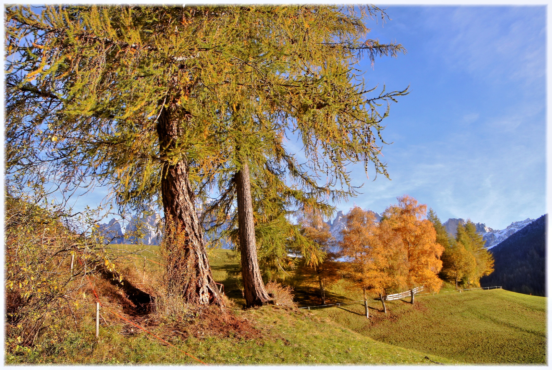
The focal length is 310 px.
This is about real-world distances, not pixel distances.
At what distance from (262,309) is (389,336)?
46.9ft

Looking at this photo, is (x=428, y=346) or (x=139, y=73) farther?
(x=428, y=346)

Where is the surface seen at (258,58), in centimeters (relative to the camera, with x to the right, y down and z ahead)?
(-36, -265, 646)

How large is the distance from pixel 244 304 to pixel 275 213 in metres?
3.56

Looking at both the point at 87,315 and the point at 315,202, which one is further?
the point at 315,202

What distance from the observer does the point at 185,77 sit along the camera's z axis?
5.87 metres

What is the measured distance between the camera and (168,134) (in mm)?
6703

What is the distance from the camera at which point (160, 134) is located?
6.75 meters

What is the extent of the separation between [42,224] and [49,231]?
0.26 m

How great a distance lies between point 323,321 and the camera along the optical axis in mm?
8094

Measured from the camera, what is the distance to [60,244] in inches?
181

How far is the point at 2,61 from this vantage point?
4.87 metres

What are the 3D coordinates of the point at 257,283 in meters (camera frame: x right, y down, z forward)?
(-0.54, 2.81, 8.83)

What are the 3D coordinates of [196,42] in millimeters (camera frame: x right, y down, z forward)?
(-1448, -2605, 5652)

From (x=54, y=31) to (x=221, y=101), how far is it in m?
3.00

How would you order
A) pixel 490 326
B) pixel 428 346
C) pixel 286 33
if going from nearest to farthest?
pixel 286 33
pixel 428 346
pixel 490 326

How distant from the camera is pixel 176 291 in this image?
6.32 m

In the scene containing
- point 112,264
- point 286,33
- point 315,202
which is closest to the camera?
point 112,264

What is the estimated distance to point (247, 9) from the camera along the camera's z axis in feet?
21.7

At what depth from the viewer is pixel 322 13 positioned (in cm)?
870

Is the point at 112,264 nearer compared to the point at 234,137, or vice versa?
the point at 112,264

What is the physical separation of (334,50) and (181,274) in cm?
832

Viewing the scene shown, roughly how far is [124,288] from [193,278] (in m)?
2.57
